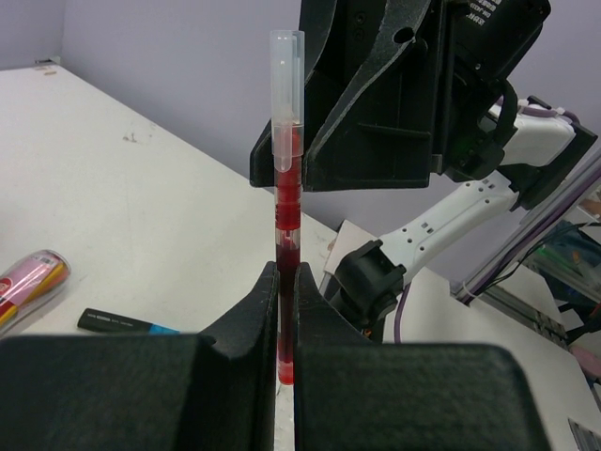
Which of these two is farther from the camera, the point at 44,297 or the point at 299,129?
the point at 44,297

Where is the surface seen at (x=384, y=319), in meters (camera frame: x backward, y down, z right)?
(-0.609, 0.153, 0.130)

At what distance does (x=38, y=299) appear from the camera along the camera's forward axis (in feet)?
1.209

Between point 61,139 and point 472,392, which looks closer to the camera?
point 472,392

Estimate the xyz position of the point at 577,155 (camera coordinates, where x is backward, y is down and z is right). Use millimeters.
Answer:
(-436, -88, 326)

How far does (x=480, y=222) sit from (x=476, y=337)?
1.083 ft

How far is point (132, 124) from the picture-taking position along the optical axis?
729mm

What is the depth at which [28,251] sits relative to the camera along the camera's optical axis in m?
0.430

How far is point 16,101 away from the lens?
2.033 ft

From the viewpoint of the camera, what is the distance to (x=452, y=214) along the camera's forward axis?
48.1cm

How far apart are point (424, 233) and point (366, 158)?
353mm

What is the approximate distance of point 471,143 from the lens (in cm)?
27.9

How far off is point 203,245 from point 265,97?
0.337m

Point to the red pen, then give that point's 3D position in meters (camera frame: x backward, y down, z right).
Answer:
(286, 188), at (-0.126, -0.014, -0.007)

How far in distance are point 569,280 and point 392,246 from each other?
101.4 centimetres

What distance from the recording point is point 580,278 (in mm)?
1194

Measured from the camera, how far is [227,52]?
0.708 m

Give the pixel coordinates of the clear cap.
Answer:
[286, 56]

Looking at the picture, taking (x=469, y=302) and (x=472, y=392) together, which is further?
(x=469, y=302)
